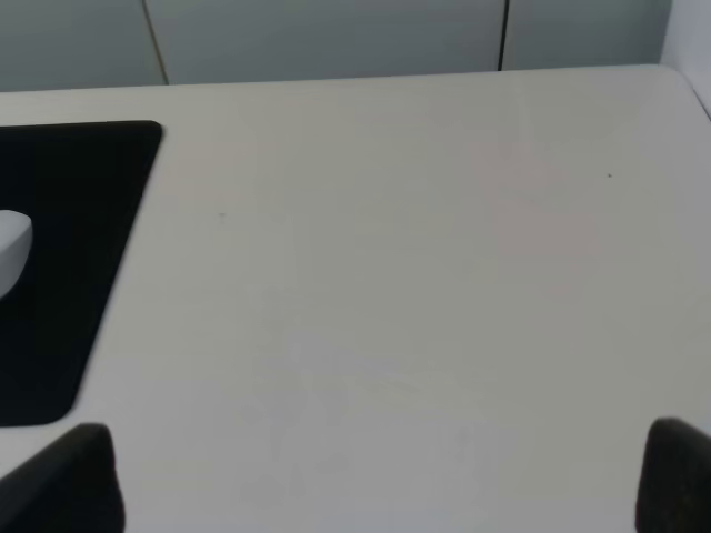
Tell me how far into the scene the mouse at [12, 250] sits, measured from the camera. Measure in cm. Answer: 48.8 cm.
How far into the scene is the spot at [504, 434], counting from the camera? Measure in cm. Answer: 40.4 cm.
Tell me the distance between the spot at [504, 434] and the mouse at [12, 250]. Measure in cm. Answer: 36.2 cm.
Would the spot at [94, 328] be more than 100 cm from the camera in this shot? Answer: Nope.
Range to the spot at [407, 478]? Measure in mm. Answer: 389 mm.
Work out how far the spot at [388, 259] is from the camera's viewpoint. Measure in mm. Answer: 494 mm.
